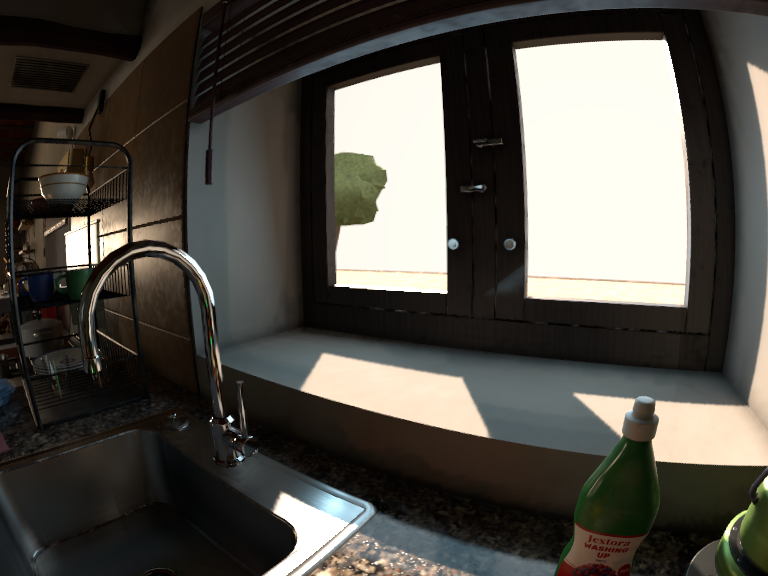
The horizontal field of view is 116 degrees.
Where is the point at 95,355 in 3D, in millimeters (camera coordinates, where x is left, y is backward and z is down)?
(349, -361, 82)

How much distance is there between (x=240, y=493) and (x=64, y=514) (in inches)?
16.26

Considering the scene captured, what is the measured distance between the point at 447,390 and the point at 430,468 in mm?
149

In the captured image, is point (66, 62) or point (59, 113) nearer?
point (66, 62)

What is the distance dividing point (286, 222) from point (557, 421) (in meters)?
0.849

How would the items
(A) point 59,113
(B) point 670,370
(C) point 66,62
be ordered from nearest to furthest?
(B) point 670,370, (C) point 66,62, (A) point 59,113

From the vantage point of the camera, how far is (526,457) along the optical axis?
419mm

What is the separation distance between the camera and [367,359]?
0.792 meters

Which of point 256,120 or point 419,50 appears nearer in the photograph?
point 419,50

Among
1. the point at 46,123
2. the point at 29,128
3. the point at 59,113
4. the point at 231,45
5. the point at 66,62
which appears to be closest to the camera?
the point at 231,45

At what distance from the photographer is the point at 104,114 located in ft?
3.649

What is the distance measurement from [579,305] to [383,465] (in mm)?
489

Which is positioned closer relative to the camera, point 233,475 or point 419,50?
point 233,475

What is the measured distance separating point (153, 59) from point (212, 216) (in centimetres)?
58.9

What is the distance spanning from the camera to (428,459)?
0.496 metres

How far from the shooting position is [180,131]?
750 mm

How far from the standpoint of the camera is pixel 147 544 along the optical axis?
48.3 cm

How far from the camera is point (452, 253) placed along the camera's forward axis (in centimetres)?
83.7

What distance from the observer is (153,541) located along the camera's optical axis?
1.625 ft

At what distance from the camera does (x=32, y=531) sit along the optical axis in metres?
0.368

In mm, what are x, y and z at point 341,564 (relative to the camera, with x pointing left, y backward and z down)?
(47, -341, 307)

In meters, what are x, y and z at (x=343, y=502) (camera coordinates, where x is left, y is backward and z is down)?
(0.055, -0.456, 0.291)

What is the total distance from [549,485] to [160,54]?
132.6 cm
